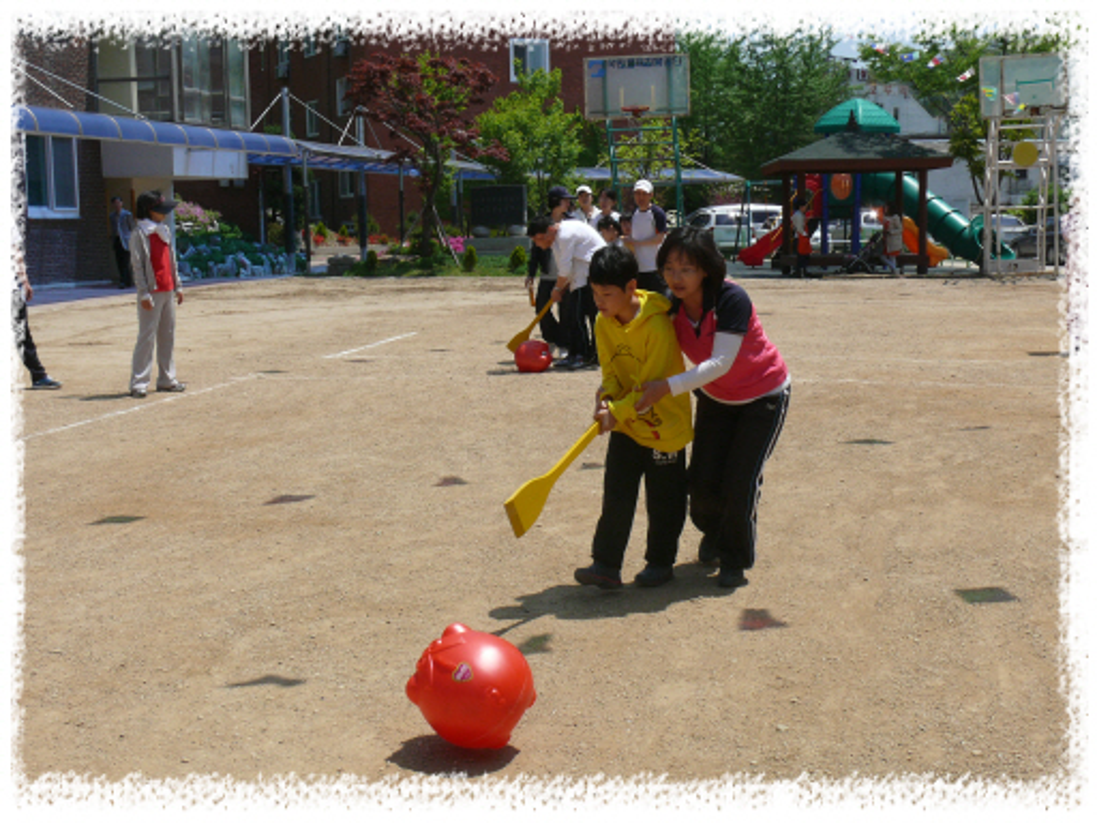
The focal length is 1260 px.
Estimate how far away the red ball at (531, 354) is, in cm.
1203.9
